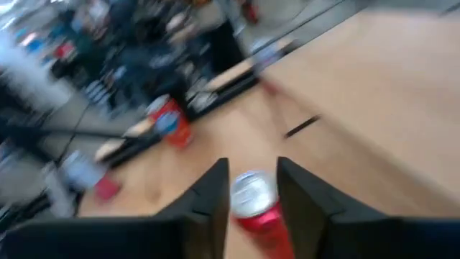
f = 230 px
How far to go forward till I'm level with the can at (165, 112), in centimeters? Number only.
40
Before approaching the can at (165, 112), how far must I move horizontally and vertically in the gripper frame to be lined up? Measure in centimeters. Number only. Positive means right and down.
(-15, 9)
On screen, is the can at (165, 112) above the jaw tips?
yes
